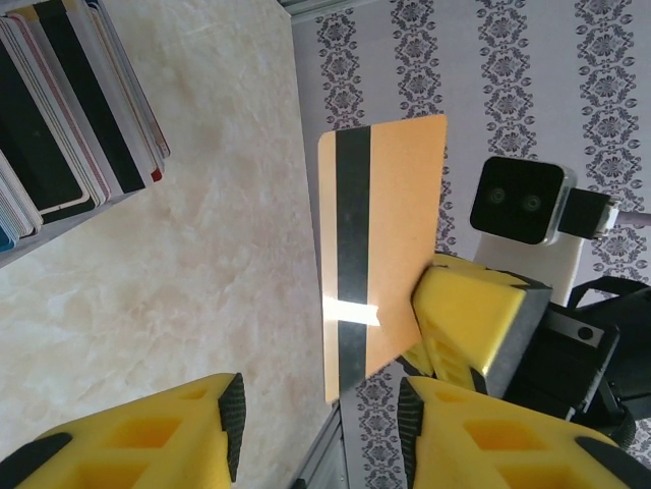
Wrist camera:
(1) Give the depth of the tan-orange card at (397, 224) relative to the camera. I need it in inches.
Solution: 5.0 in.
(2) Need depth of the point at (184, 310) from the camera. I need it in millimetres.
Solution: The point at (184, 310) sits about 359 mm away.
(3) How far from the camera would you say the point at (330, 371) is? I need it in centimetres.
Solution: Maybe 12.6 cm.
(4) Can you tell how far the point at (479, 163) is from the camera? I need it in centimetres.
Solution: 65.6 cm.
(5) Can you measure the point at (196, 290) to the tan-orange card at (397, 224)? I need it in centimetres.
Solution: 29.3 cm or so.
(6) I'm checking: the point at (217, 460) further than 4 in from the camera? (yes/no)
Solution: No.
